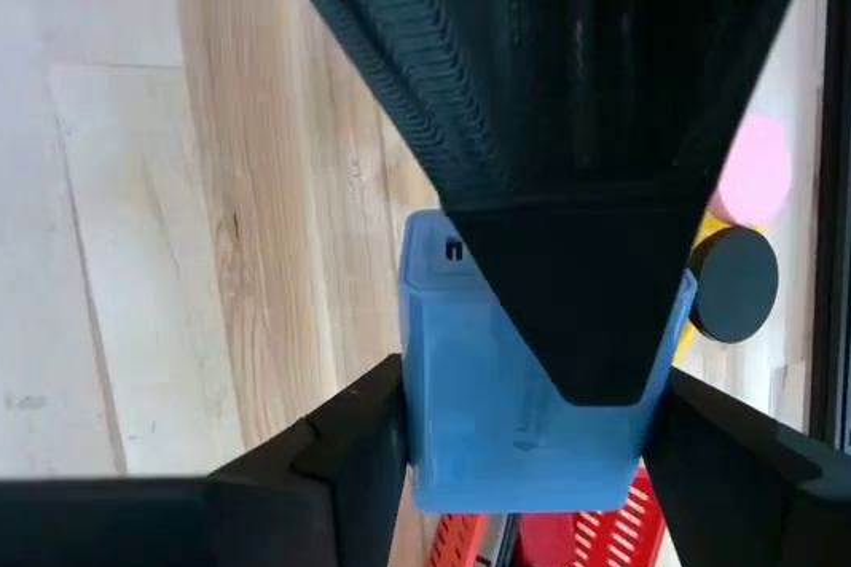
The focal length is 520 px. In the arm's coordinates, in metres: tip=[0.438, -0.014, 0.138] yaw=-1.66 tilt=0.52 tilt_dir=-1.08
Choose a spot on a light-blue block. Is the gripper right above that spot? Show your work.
Light-blue block: at (513, 405)
Where the gripper would land: (526, 379)
Gap right in the image ≈ -0.015 m
Gap up in the image ≈ 0.003 m
Image right, in the arm's axes = (cos(yaw), sin(yaw)) = (cos(-1.66), sin(-1.66)) = (-0.089, -0.996)
Image up, in the arm's axes = (-sin(yaw), cos(yaw)) = (0.996, -0.089)
Move = gap right · image right + gap up · image up = -0.015 · (-0.089, -0.996) + 0.003 · (0.996, -0.089) = (0.004, 0.015) m
Target = tip + move = (0.438, -0.014) + (0.004, 0.015) = (0.442, 0.001) m
Distance to move = √(0.004² + 0.015²) = 0.016 m
Lined up (within 0.02 m)? 0.016 < 0.02, so yes
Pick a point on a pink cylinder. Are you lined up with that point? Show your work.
Pink cylinder: at (752, 168)
Where the gripper would land: (526, 379)
Gap right in the image ≈ 0.125 m
Gap up in the image ≈ 0.058 m
Image right, in the arm's axes = (cos(yaw), sin(yaw)) = (cos(-1.66), sin(-1.66)) = (-0.089, -0.996)
Image up, in the arm's axes = (-sin(yaw), cos(yaw)) = (0.996, -0.089)
Move = gap right · image right + gap up · image up = 0.125 · (-0.089, -0.996) + 0.058 · (0.996, -0.089) = (0.047, -0.130) m
Target = tip + move = (0.438, -0.014) + (0.047, -0.130) = (0.485, -0.144) m
Distance to move = √(0.047² + (-0.130)²) = 0.138 m
Lined up (within 0.02 m)? 0.138 ≥ 0.02, so no
